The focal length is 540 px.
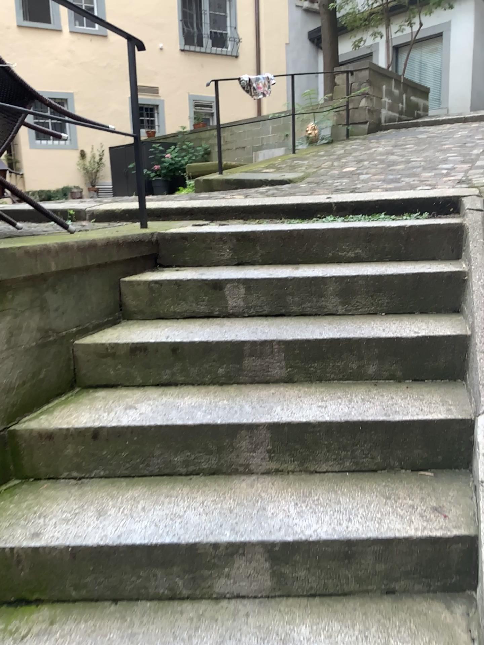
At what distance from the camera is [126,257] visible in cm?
235

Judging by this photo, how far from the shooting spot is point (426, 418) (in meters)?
1.72

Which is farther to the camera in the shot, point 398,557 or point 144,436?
point 144,436

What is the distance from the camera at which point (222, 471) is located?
5.66ft

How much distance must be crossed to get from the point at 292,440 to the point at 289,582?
422 mm

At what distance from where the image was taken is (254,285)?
231 cm

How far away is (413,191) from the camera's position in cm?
297

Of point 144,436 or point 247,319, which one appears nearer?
point 144,436

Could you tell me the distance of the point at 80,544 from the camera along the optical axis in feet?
4.67

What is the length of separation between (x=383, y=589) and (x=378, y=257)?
4.80ft

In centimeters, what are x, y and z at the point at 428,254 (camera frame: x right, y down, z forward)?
(86, -28, 246)

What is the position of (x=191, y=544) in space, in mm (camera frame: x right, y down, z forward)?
(-130, 604, 1424)

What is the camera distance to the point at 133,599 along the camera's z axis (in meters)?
1.46

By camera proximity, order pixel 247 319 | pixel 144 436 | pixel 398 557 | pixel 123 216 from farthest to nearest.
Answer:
pixel 123 216 → pixel 247 319 → pixel 144 436 → pixel 398 557

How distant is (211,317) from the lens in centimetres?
227

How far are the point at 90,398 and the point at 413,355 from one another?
118 centimetres

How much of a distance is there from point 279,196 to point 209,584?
2252 mm

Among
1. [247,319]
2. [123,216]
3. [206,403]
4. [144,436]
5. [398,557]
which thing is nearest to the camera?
[398,557]

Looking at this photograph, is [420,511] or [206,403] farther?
[206,403]

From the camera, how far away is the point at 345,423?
1726mm

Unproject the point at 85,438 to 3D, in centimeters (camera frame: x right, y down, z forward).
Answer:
(-50, 39, 173)

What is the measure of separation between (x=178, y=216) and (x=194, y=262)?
0.60 metres

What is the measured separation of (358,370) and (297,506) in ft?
2.07
